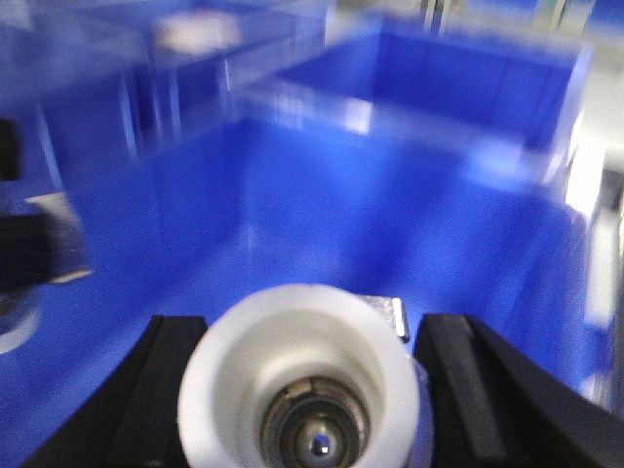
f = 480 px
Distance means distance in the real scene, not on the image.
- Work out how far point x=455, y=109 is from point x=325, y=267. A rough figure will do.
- The distance is about 0.45 meters.
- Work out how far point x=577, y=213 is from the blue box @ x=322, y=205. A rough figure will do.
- The distance is about 0.22 meters.
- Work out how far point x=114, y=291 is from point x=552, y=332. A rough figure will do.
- The distance is about 0.31 meters.
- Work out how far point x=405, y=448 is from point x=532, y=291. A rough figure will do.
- The distance is about 0.34 meters.
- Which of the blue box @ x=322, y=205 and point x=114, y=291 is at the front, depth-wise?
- Point x=114, y=291 is nearer.
